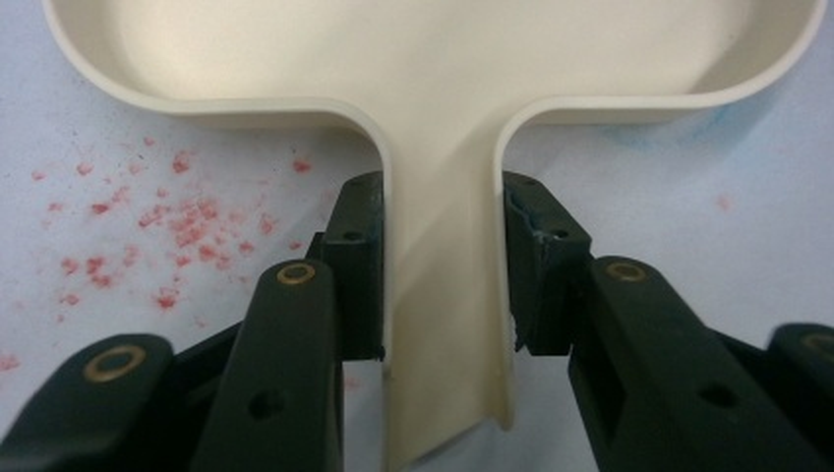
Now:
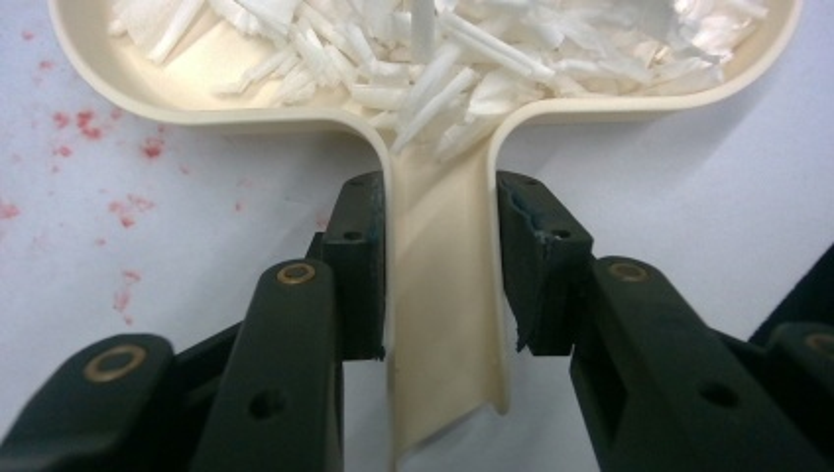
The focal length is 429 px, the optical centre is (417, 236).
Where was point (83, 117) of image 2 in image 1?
[93, 262]
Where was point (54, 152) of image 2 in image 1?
[60, 299]
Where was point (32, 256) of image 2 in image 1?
hidden
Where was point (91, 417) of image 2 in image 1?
on the gripper
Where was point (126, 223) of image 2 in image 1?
hidden
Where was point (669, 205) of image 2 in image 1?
hidden
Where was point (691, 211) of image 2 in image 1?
hidden
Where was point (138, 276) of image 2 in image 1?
hidden
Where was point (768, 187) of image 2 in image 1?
hidden
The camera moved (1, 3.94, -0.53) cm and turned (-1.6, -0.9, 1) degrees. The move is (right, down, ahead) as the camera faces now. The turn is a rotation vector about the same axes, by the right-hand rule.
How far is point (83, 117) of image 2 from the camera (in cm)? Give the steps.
In image 1: (93, 262)
Lens distortion: small
Without the rotation = (93, 262) rotated by (1.6, 0.9, -1) degrees = (104, 255)
Disparity in y = 255 - 117 = 138 px
Pixels from centre = 255 - 236 = 19 px
Depth = (focal length * move down - pixels from centre * move ahead) / disparity = (429 * 3.94 - 19 * (-0.53)) / 138 = (1690.26 - (-10.07)) / 138 = 1700.33 / 138 = 12.3 cm
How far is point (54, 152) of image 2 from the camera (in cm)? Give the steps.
In image 1: (60, 299)
Lens distortion: small
Without the rotation = (60, 299) rotated by (1.6, 0.9, -1) degrees = (74, 292)
Disparity in y = 292 - 152 = 140 px
Pixels from centre = 292 - 236 = 56 px
Depth = (focal length * move down - pixels from centre * move ahead) / disparity = (429 * 3.94 - 56 * (-0.53)) / 140 = (1690.26 - (-29.68)) / 140 = 1719.94 / 140 = 12.3 cm
